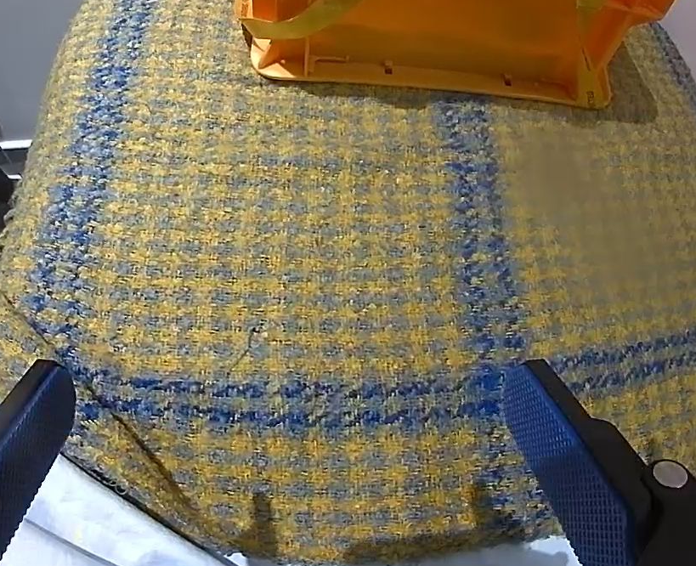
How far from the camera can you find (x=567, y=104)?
1.101 feet

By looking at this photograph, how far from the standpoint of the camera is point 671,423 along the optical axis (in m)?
0.265

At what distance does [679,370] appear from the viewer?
11.00 inches

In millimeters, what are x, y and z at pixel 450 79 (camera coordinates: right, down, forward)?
(71, -133, 325)

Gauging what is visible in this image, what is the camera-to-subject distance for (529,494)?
0.248 m

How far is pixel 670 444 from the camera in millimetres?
260

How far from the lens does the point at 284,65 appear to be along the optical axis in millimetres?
313

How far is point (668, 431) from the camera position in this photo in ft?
0.861

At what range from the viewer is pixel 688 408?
0.886 feet

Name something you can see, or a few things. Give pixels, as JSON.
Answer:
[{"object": "checked blanket", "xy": [347, 235]}]
